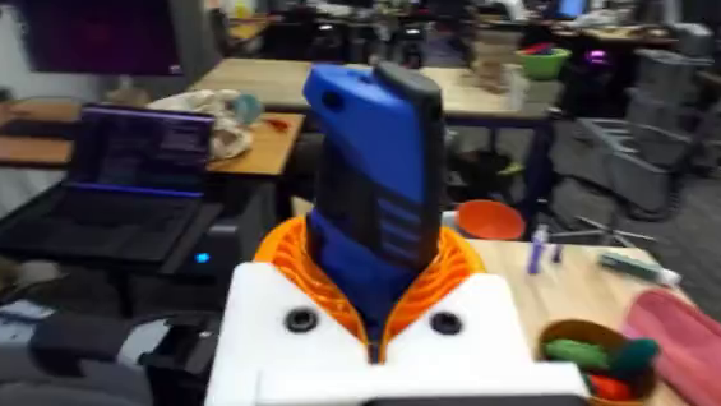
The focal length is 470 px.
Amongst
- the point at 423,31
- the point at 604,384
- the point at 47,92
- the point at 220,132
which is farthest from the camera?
the point at 423,31

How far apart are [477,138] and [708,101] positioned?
138.0 cm

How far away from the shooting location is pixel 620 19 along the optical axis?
377.2 centimetres

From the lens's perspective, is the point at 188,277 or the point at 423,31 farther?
the point at 423,31

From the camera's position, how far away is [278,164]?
141.7 centimetres

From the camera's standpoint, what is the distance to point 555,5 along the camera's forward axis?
4.04 metres

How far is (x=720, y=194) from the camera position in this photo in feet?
10.15

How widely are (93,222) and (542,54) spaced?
193.6cm

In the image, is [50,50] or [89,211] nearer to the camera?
[89,211]

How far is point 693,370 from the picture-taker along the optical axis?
25.50 inches

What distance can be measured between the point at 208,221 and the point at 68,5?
114.6 centimetres

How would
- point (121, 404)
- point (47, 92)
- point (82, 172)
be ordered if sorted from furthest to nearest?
point (47, 92) → point (82, 172) → point (121, 404)

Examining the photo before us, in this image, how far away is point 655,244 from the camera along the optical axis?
251.9 cm

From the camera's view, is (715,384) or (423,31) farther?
(423,31)

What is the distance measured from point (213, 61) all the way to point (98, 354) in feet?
8.48

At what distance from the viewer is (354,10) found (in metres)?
3.93

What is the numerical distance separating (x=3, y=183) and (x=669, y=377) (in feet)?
8.40

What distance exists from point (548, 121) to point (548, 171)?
0.785 ft

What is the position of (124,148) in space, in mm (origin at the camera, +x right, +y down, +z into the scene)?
(-503, -116, 995)

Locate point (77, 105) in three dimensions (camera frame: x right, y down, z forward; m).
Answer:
(-1.103, -0.381, 1.812)

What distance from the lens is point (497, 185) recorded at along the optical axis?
2.57 metres

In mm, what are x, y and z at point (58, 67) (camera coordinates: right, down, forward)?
(-1105, -498, 1696)

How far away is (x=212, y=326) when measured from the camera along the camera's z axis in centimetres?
43.4
